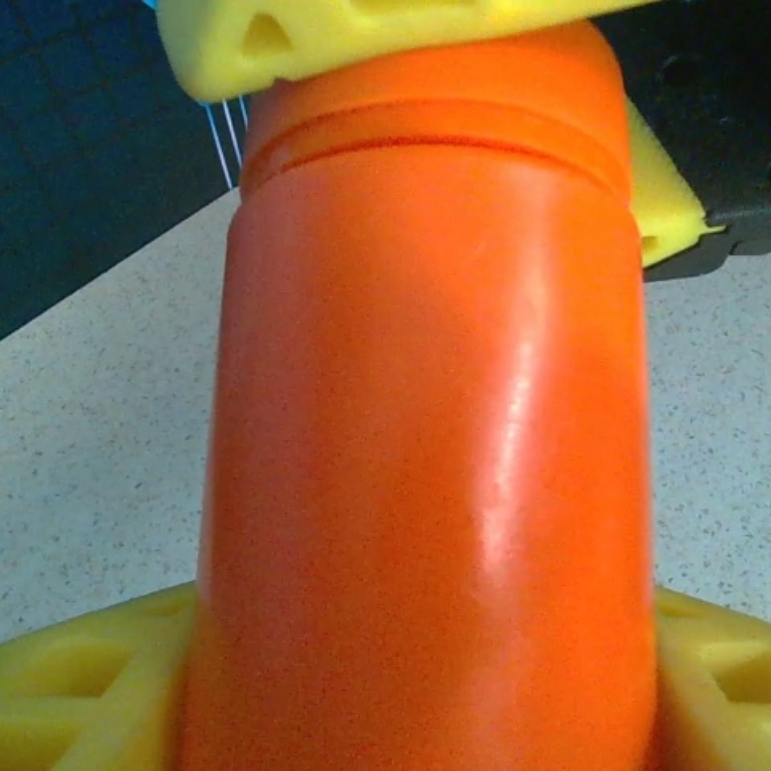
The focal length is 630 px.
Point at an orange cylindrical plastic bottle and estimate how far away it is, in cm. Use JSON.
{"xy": [424, 582], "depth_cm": 5.4}
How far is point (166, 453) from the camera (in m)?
0.371
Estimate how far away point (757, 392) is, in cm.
38.2
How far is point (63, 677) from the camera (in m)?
0.067
